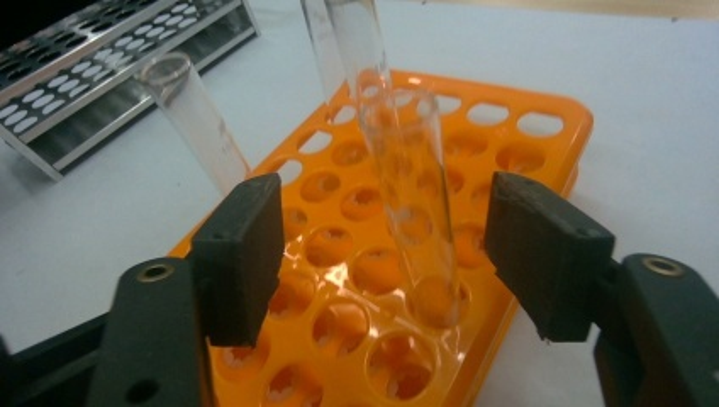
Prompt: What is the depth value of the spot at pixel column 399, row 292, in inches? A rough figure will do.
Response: It's roughly 5 in from the lens.

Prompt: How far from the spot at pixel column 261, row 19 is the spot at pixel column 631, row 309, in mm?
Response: About 463 mm.

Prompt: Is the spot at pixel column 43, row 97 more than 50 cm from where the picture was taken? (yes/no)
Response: No

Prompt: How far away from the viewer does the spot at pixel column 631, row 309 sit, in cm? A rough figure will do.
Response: Estimated at 6 cm.

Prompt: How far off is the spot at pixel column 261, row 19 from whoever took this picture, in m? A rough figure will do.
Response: Roughly 0.43 m.

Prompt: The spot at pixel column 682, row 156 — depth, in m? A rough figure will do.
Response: Depth: 0.18 m.

